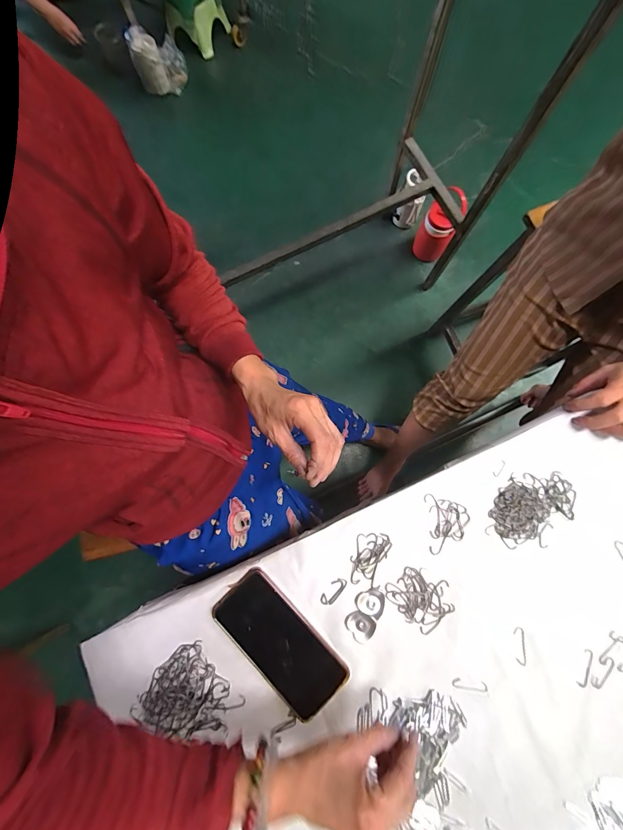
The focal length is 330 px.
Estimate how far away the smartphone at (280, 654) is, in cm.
40.2
